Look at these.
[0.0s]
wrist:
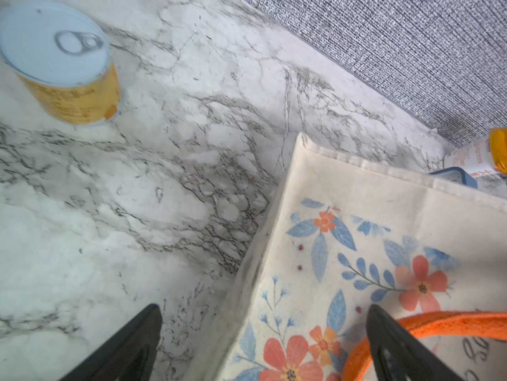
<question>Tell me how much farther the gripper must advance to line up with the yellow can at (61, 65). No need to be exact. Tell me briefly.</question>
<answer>Close to 13 cm.</answer>
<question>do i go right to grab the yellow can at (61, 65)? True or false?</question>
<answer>false</answer>
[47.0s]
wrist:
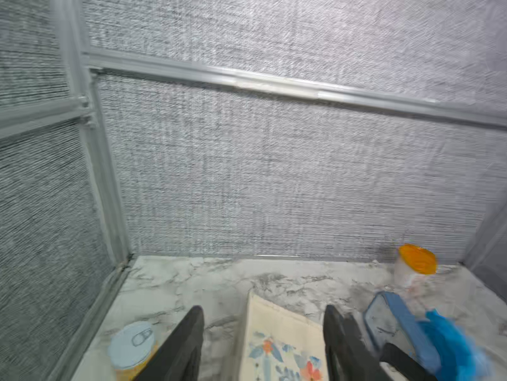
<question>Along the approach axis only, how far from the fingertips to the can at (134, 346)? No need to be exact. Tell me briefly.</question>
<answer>Estimated 16 cm.</answer>
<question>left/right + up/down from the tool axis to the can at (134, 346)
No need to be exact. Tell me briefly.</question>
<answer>Jog 22 cm left and 30 cm down.</answer>
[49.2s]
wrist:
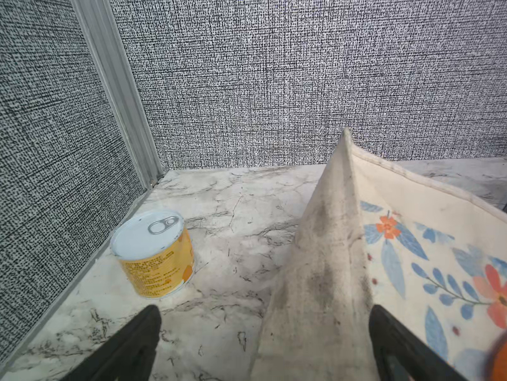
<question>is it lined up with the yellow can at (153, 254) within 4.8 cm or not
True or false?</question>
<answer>false</answer>
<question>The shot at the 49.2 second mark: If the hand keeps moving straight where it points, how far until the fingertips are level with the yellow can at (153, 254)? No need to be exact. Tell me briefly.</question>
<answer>About 9 cm, forward only.</answer>
